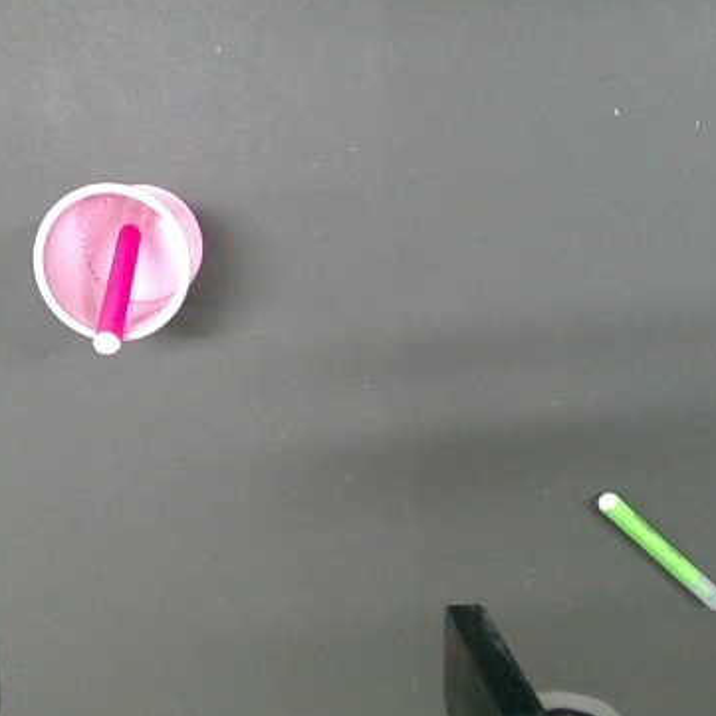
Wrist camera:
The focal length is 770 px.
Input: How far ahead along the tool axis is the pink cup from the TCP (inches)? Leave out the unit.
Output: 13
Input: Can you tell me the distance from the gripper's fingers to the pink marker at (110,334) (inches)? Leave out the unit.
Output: 11
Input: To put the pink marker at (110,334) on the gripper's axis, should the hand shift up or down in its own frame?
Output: up
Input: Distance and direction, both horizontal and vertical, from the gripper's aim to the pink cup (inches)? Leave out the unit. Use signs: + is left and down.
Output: [4, -5]
